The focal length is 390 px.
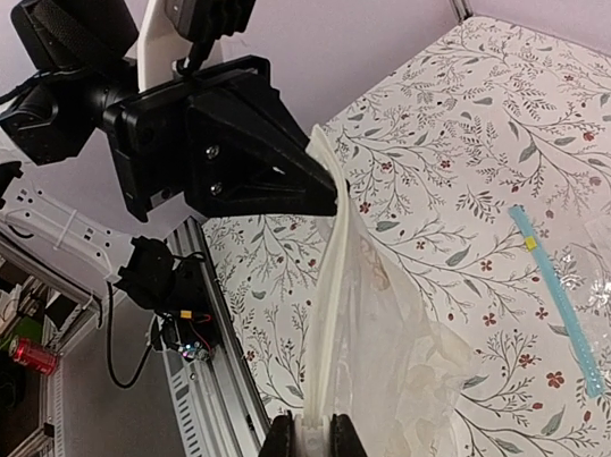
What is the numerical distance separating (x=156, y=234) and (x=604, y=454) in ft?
2.620

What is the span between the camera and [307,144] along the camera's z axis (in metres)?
0.164

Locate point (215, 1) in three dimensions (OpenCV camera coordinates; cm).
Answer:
(-3.7, -9.3, 13.8)

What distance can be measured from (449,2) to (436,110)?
350mm

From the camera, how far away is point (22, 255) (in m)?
0.624

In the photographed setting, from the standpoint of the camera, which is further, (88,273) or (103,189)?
(88,273)

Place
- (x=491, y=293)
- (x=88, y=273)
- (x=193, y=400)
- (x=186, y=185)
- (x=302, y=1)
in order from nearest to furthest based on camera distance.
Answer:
(x=186, y=185) → (x=491, y=293) → (x=193, y=400) → (x=302, y=1) → (x=88, y=273)

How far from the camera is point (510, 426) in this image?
0.933 ft

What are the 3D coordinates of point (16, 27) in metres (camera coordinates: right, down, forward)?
(-0.177, -0.123, 0.169)

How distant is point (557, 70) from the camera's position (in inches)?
18.75

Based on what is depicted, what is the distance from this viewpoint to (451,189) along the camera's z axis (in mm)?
469

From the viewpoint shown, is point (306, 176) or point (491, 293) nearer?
point (306, 176)

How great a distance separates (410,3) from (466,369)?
68.3 centimetres

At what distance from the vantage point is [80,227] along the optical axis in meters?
0.449

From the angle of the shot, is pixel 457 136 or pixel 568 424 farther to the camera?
pixel 457 136

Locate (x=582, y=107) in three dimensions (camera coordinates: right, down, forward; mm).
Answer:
(378, -167, 420)

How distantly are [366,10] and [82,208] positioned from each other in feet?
2.157

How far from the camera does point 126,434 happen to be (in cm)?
51.6

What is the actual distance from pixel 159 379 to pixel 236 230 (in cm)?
28.0

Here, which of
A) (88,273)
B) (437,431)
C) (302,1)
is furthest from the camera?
(88,273)

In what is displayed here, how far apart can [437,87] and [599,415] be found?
533mm

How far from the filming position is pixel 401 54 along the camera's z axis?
73.4cm

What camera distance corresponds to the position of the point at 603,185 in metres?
0.352
